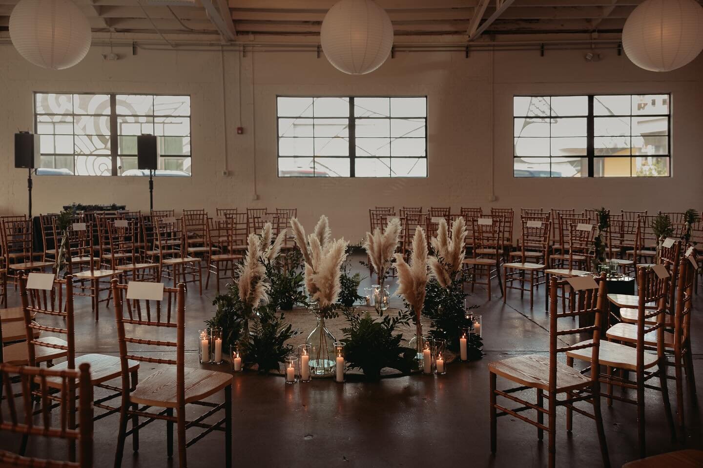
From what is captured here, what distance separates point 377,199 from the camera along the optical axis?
426 inches

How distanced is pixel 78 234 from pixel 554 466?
5.96m

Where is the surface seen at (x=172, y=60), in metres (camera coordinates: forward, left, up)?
(10.58, 3.34, 3.23)

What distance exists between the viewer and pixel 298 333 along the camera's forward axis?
4539 mm

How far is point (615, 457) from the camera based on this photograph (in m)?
2.69

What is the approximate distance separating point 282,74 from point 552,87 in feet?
16.7

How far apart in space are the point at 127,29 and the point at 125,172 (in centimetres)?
260

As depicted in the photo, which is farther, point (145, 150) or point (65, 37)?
point (145, 150)

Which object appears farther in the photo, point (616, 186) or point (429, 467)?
point (616, 186)

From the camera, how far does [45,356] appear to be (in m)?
2.98

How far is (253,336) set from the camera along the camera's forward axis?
13.3 ft

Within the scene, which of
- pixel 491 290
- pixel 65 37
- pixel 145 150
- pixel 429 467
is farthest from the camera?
pixel 145 150

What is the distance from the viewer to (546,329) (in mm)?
5145

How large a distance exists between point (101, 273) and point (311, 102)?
616cm

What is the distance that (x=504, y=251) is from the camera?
898 cm

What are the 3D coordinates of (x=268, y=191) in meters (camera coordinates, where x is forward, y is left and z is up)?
(10.77, 1.57, 0.80)

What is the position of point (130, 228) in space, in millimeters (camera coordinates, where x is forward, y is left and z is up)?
(8406, 3276, 79)

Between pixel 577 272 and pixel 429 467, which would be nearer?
pixel 429 467

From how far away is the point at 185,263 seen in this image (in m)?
7.39

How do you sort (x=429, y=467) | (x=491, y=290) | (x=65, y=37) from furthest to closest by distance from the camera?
(x=491, y=290) → (x=65, y=37) → (x=429, y=467)

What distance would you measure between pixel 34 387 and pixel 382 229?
597 cm

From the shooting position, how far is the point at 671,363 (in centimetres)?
320

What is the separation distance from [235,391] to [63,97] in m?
9.03
